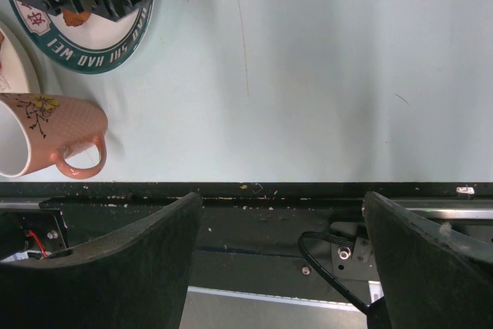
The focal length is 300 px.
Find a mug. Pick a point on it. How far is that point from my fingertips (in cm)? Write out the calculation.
Where the fingertips would meet: pixel (282, 199), depth ≈ 14.9 cm
Mug: pixel (50, 126), depth ≈ 29.0 cm
Ahead = object depth − fingertip depth = 29.0 − 14.9 = 14.1 cm
Right of the fingertips ≈ -23.2 cm
Down from the fingertips ≈ -5.6 cm
Total distance = √(ahead² + right² + down²) = √(14.1² + (-23.2)² + (-5.6)²) = 27.7 cm
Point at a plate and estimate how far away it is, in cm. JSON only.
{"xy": [90, 48], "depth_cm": 33.2}
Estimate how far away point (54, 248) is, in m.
0.460
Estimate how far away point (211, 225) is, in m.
0.366
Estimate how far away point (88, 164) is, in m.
0.400
